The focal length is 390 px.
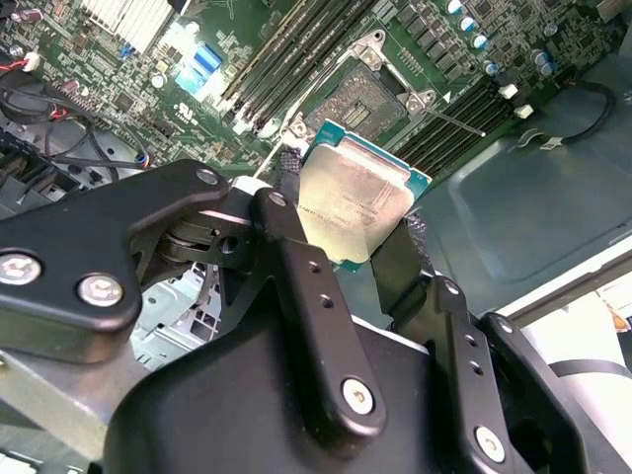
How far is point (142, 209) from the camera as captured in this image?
0.08 m

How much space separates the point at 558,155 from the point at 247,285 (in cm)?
23.6

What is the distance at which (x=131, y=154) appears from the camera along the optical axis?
0.32 metres

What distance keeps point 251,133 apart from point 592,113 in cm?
22.9

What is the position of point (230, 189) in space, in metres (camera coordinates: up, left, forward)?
(0.013, 0.025, 0.115)

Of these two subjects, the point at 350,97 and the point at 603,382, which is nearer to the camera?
the point at 350,97

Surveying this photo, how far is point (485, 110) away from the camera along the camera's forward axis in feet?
0.93

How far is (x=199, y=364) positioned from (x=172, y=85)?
0.883ft

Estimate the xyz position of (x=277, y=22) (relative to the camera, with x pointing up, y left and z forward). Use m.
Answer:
(0.140, 0.024, 0.256)

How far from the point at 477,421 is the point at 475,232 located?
20.6 centimetres

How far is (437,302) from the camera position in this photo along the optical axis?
11.1cm

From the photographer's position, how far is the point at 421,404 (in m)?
0.08

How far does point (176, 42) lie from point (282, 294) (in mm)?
250

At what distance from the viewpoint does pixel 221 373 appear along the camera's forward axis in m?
0.06

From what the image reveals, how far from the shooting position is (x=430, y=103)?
282 millimetres

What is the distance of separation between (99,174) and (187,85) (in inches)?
5.12

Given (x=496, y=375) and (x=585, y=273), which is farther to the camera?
(x=585, y=273)

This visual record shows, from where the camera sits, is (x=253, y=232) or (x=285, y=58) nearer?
(x=253, y=232)

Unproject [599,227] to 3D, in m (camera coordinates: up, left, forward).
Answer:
(0.004, -0.142, 0.192)

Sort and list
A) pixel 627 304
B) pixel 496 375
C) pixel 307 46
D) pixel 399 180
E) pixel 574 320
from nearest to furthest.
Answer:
1. pixel 496 375
2. pixel 399 180
3. pixel 307 46
4. pixel 574 320
5. pixel 627 304

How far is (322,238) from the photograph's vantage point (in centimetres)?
15.3

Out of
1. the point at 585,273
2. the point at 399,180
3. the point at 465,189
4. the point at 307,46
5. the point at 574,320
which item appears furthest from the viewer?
the point at 574,320

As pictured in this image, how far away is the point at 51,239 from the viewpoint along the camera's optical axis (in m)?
0.07
